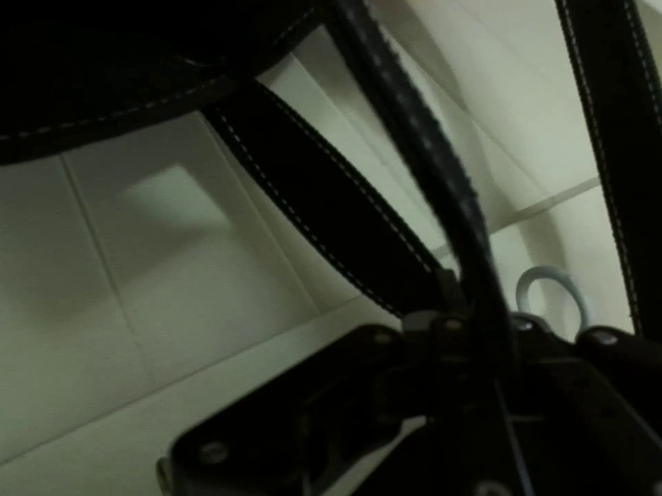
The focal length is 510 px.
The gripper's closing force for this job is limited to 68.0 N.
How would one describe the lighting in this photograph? Dim, with shadows
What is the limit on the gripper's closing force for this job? 68.0 N
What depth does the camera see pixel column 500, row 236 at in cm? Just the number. 28.0
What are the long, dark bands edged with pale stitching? Black straps
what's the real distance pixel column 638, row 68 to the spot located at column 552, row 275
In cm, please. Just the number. 11.4
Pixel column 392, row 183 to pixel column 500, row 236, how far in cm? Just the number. 7.6
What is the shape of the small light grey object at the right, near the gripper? A curved loop
